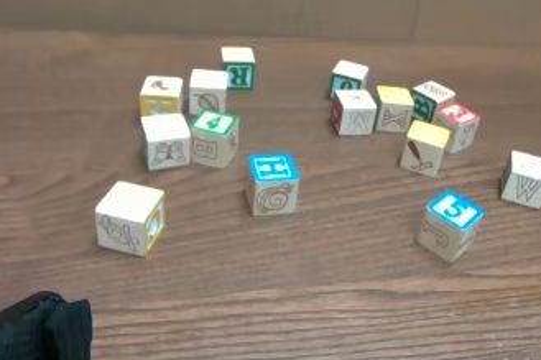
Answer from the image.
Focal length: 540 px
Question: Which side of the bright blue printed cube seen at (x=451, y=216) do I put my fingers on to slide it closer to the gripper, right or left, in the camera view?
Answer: Right.

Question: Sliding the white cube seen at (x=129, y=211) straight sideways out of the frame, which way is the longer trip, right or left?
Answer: Right.

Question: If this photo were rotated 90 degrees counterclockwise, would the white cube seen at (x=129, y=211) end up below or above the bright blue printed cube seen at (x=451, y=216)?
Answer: Below.

